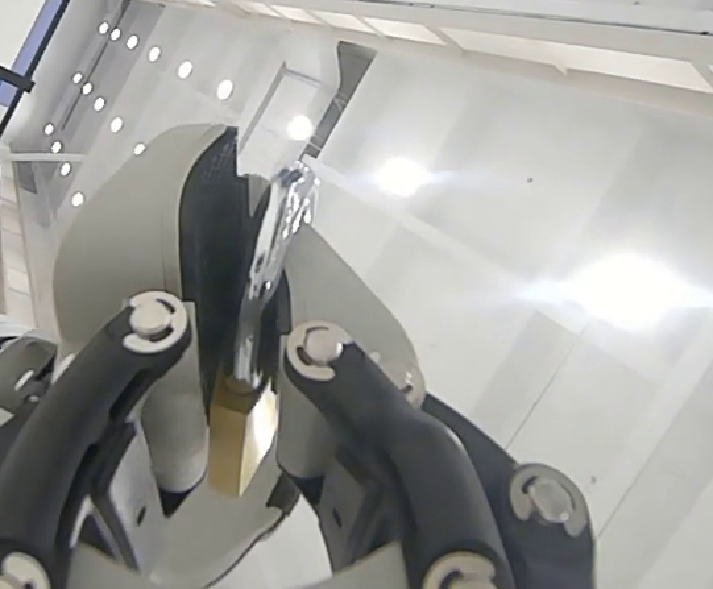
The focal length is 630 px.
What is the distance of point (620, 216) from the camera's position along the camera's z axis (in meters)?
6.993

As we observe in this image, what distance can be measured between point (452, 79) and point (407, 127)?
0.878 metres

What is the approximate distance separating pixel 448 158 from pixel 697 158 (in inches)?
114.39

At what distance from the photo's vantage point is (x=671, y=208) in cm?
663.3

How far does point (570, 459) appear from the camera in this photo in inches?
272.50

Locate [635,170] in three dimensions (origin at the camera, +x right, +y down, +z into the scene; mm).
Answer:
(2911, -1307, 6957)

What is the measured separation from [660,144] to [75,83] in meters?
8.948

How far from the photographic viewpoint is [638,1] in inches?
284.01

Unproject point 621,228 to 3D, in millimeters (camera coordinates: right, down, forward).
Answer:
(2725, -701, 6968)

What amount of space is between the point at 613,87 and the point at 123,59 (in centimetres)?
795.6

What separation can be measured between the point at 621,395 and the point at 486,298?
1767 millimetres

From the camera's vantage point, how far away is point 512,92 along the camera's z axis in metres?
8.108

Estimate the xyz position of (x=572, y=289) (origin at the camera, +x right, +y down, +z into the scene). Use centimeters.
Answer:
(227.9, -8.0, 720.6)

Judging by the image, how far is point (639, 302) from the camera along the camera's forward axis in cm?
669.5

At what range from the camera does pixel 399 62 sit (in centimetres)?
911.7

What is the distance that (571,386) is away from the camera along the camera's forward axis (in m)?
7.026

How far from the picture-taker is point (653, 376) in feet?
21.357

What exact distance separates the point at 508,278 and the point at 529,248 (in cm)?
42.0
